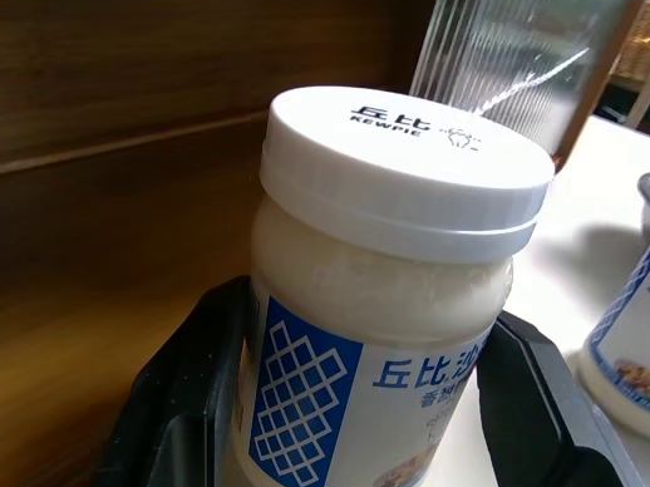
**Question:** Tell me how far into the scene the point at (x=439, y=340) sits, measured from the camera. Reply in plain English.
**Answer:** The camera is separated from the point at (x=439, y=340) by 8.1 centimeters.

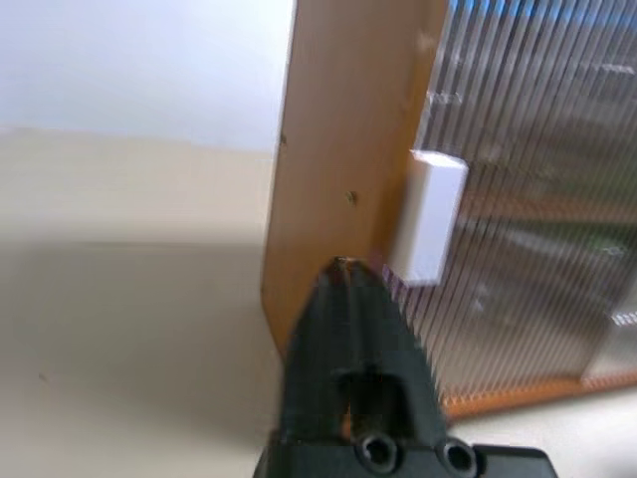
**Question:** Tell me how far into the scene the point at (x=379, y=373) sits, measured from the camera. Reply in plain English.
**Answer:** The camera is separated from the point at (x=379, y=373) by 7.1 centimeters.

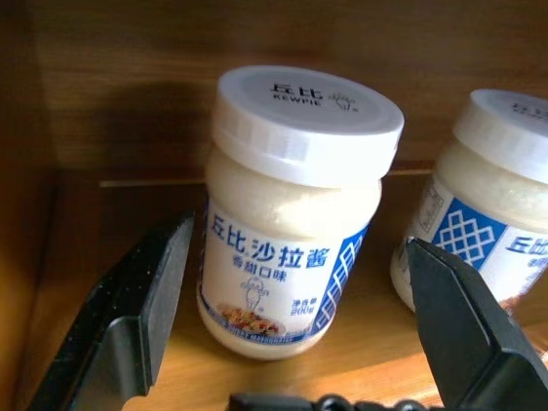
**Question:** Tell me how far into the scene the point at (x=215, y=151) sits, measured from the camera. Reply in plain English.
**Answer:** The camera is separated from the point at (x=215, y=151) by 12.2 centimeters.

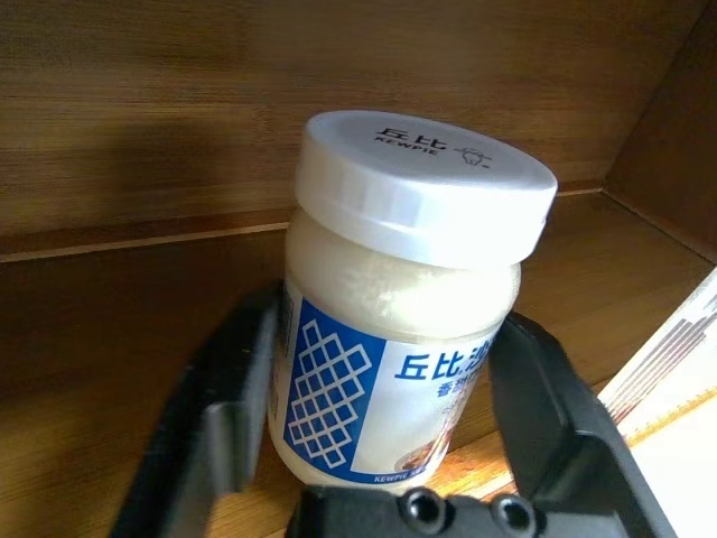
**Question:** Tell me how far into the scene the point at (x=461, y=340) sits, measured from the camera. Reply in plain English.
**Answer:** The camera is separated from the point at (x=461, y=340) by 8.7 centimeters.

